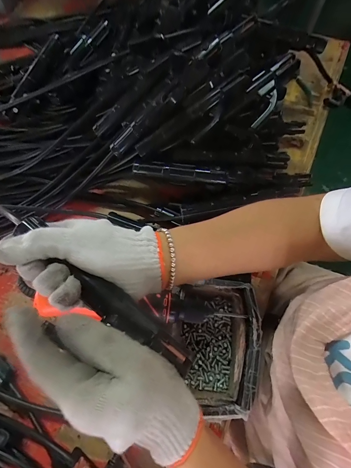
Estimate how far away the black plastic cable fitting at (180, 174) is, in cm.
41.0
